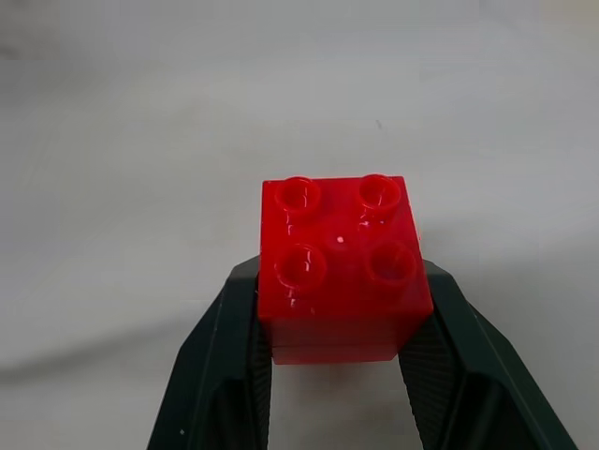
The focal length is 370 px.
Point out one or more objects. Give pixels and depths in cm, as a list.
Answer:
- red cube (340, 266): 6.9 cm

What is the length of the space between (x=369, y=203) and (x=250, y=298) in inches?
1.16

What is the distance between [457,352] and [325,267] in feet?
0.085

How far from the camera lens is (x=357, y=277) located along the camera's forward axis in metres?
0.068

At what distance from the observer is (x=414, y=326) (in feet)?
0.233

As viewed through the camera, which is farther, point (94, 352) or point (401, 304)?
point (94, 352)

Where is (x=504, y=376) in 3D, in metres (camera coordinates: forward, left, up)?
(0.060, -0.034, -0.025)

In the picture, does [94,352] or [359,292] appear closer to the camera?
[359,292]

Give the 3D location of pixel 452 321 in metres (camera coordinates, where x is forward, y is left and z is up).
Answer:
(0.064, -0.028, -0.017)

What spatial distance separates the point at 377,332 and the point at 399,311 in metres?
0.010

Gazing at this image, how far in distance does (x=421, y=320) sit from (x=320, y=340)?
0.021 meters

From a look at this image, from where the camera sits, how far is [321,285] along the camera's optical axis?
6.7 centimetres

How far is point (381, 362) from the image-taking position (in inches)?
3.33

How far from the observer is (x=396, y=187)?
0.251ft

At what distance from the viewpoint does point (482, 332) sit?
6.3 cm

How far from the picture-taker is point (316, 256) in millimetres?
68

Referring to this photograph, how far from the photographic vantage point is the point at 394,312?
65mm
